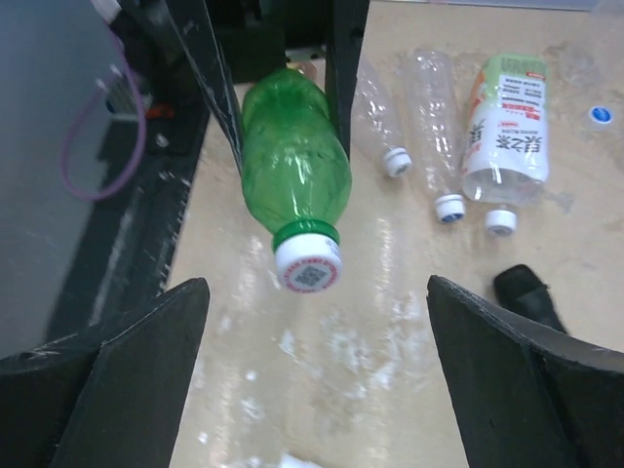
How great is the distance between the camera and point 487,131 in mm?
413

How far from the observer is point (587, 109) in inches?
20.34

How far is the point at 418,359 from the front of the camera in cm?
38.7

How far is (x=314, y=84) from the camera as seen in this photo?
25.4 centimetres

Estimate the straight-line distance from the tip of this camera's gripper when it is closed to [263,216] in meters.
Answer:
0.059

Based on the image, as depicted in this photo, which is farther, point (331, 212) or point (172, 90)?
point (172, 90)

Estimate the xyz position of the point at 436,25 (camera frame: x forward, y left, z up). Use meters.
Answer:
(0.587, -0.180, 0.331)

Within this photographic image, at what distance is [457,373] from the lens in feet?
0.386

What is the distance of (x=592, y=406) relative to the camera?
0.197 ft

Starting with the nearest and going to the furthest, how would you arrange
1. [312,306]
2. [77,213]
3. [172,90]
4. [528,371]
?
[528,371], [312,306], [77,213], [172,90]

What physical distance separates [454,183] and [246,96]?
27.5 centimetres

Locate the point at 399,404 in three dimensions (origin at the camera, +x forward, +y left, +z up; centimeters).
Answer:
(37.1, -7.7, -15.9)

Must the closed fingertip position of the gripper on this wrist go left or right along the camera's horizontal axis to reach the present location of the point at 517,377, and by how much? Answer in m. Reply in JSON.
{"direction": "right", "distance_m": 0.044}

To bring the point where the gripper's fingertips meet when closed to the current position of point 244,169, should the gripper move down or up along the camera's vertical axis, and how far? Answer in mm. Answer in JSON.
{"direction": "up", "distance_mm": 57}

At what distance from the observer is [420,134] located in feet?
1.489

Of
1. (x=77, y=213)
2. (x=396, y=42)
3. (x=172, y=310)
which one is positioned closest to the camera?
(x=172, y=310)

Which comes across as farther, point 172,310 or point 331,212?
point 331,212

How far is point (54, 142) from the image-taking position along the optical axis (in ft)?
1.621

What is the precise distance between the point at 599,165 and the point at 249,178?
48.4cm

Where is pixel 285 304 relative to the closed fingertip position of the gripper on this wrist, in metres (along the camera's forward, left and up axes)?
(0.262, 0.036, -0.051)

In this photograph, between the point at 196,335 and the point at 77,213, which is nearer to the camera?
the point at 196,335

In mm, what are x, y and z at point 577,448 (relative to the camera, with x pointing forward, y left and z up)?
(66, -45, -36)

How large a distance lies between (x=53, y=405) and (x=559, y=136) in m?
0.587

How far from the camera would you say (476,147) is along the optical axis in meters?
0.414

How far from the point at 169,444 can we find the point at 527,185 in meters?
0.414

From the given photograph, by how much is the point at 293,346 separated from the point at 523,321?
317mm

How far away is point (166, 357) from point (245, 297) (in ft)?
1.014
